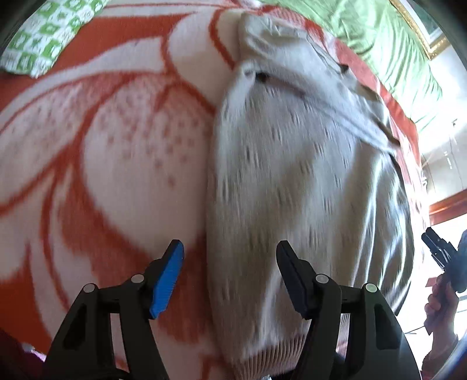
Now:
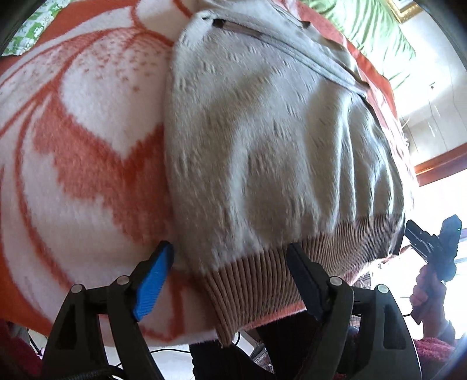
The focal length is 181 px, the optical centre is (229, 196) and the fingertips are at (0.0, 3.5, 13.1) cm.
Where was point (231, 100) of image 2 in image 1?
[273, 210]
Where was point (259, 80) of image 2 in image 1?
[302, 170]
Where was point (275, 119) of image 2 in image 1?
[312, 223]
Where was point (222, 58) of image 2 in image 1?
[266, 136]
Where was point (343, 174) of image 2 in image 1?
[360, 266]
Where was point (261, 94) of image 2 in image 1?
[302, 193]
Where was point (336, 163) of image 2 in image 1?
[356, 260]
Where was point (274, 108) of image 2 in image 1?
[312, 208]
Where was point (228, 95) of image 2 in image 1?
[271, 202]
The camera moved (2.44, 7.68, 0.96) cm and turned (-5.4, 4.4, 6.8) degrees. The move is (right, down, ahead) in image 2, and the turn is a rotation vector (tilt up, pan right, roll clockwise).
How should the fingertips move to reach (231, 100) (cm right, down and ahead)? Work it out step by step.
Same point in image 1: (273, 210)
Lens distortion: too large to triangulate
Depth by eye: about 14.4 cm
Right of the camera: about 0.2 cm
Down from the camera: about -8.5 cm
From the fingertips = (right, down, depth) - fingertips = (0.2, -8.5, 14.4) - (0.0, 3.5, 13.1) = (0.2, -12.0, 1.3) cm
Between the fingers? no
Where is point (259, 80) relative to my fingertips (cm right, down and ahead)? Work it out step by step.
Same point in image 1: (302, 170)
Lens distortion: too large to triangulate
Depth by eye: about 16.8 cm
Right of the camera: about 3.3 cm
Down from the camera: about -12.8 cm
From the fingertips = (right, down, depth) - fingertips = (3.3, -12.8, 16.8) - (0.0, 3.5, 13.1) = (3.3, -16.3, 3.7) cm
Between the fingers? no
